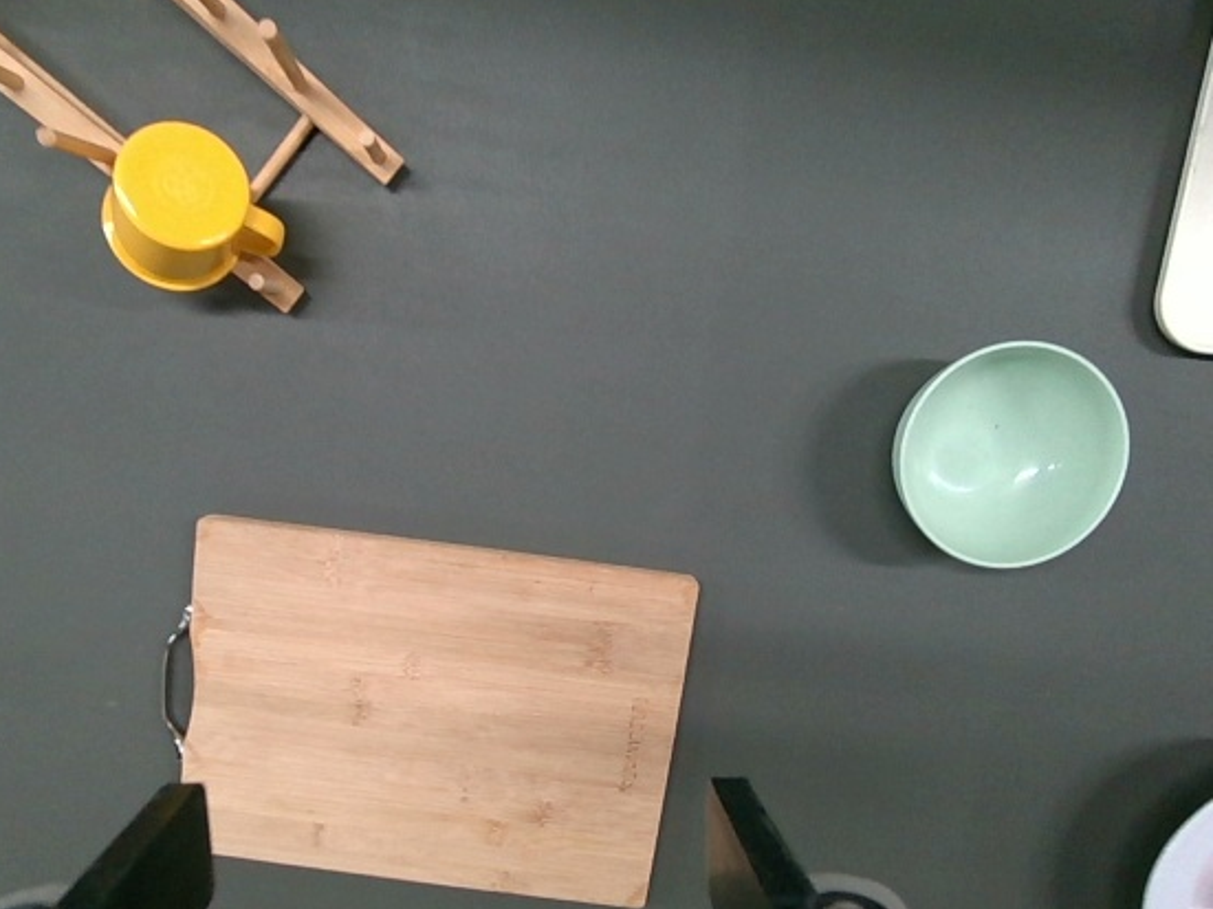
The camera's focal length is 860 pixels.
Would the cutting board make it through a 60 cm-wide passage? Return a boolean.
true
